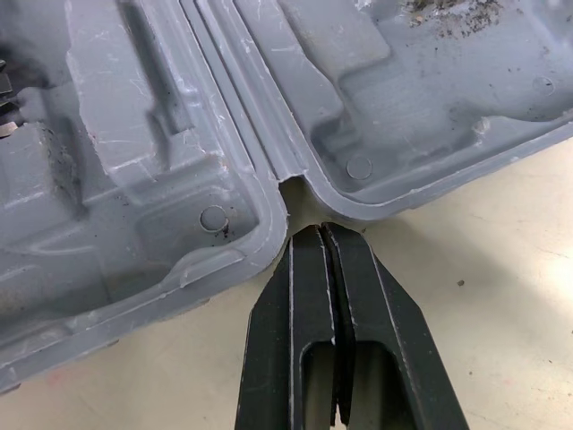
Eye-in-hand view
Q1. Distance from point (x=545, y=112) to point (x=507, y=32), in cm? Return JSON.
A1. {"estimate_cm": 3.6}

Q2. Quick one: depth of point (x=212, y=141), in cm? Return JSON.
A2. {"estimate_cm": 10.0}

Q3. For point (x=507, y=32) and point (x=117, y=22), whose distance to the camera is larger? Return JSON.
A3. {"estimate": "point (x=507, y=32)"}

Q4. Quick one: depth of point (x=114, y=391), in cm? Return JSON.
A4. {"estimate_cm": 9.7}

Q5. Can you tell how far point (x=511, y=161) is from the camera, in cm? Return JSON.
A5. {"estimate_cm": 10.0}

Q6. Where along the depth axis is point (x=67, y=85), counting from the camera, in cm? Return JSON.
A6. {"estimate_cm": 11.1}

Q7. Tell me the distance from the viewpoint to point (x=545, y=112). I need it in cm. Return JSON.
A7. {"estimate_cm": 12.3}

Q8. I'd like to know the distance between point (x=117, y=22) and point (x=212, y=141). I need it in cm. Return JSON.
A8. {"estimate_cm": 4.8}

